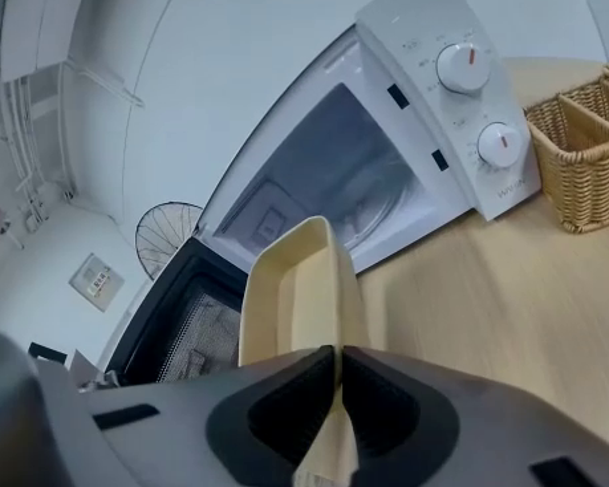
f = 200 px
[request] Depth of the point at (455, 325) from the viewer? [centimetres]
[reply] 16.7 centimetres
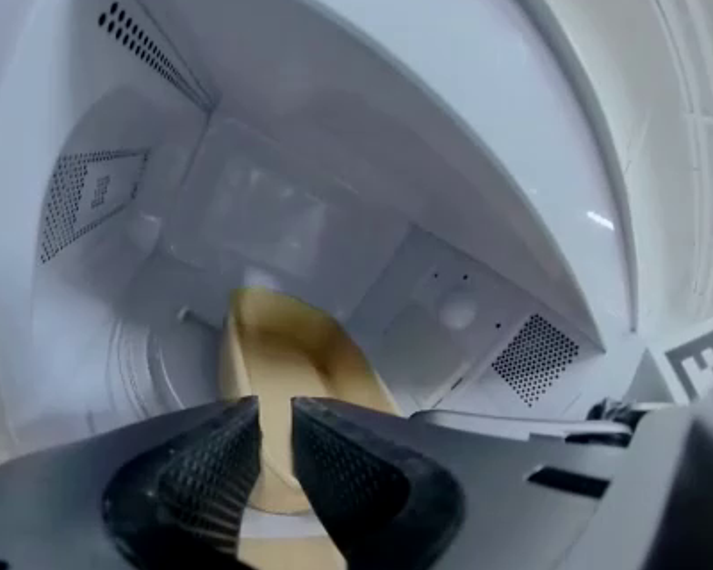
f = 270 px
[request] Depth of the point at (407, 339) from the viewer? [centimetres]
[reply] 32.7 centimetres
